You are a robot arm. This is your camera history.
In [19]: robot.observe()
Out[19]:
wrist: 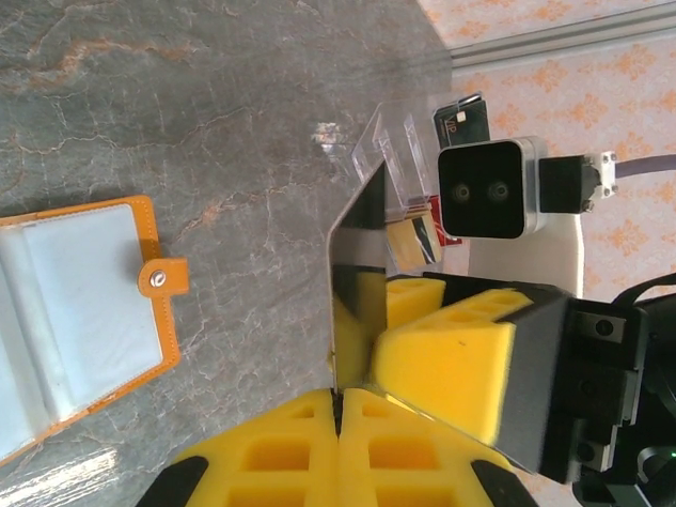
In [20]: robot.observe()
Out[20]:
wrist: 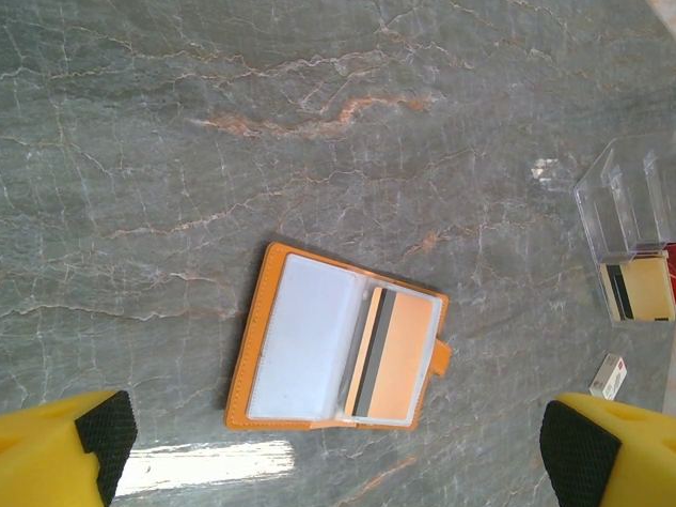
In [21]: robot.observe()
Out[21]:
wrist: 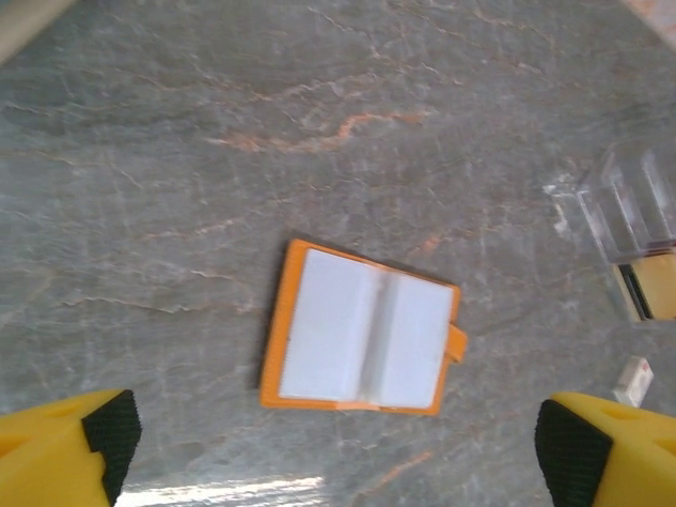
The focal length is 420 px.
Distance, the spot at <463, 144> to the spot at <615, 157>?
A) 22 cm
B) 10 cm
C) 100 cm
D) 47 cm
A
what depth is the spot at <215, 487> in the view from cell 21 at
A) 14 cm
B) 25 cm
B
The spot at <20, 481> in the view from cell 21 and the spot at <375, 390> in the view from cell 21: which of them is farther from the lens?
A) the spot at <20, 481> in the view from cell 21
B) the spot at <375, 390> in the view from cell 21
B
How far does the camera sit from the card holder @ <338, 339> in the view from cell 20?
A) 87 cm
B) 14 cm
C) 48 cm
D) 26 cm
D
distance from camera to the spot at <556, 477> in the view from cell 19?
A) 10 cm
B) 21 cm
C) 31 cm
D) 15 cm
D
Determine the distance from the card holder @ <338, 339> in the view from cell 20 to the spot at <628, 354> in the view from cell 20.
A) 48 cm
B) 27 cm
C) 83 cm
A
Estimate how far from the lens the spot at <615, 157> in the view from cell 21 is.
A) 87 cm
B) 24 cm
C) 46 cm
C
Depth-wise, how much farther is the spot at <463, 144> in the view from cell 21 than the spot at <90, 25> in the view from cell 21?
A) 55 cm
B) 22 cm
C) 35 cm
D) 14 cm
D
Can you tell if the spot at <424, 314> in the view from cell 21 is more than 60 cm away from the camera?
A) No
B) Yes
A
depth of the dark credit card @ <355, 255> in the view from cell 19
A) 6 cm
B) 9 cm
B
